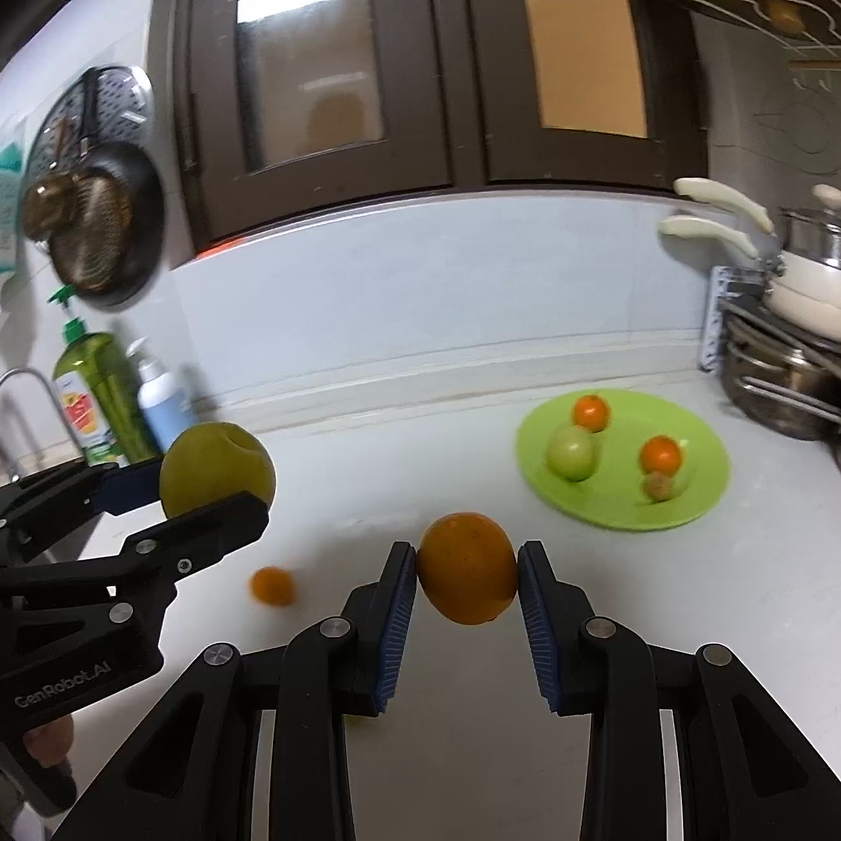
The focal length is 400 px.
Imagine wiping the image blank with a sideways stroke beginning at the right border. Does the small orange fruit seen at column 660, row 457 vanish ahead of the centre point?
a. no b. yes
b. yes
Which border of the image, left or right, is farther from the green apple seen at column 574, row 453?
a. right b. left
b. left
